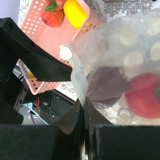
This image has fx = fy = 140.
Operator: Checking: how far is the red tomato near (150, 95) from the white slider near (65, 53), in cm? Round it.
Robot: 16 centimetres
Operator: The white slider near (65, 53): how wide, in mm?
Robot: 16 millimetres
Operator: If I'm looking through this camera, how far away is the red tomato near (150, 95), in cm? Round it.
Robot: 24 centimetres
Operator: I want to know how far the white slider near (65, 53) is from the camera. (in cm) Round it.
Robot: 18 centimetres
